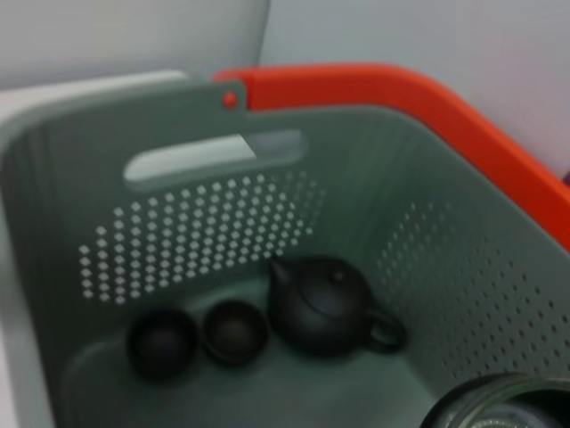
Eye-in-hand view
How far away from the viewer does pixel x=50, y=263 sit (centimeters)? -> roughly 28.9 centimeters
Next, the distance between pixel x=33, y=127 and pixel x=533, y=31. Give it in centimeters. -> roughly 29.1 centimeters
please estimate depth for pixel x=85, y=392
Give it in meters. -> roughly 0.346 meters
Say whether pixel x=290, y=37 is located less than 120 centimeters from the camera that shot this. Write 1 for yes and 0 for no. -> 1
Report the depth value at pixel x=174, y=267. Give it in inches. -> roughly 14.5 inches
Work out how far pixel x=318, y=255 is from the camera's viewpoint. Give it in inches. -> roughly 17.1 inches
